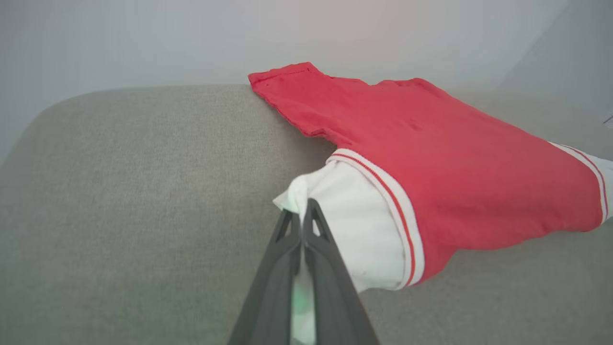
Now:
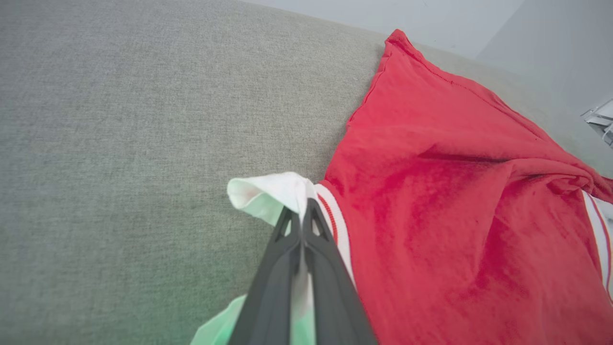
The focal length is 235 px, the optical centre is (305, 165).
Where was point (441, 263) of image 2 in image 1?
out of view
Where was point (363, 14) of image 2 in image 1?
[406, 68]
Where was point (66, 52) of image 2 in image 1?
[197, 189]
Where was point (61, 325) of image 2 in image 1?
out of view
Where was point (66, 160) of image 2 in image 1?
[226, 297]
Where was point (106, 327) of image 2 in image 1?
out of view
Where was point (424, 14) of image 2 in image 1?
[466, 59]
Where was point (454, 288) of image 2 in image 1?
out of view
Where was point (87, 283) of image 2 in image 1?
out of view
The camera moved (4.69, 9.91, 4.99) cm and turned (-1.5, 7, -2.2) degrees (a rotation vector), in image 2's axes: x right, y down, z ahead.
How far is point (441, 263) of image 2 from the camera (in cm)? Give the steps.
Match in image 1: out of view, so can't triangulate
Estimated depth ≈ 14.8 cm
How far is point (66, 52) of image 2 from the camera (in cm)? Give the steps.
Match in image 1: (197, 189)
Lens distortion: too large to triangulate
Estimated depth ≈ 16.8 cm
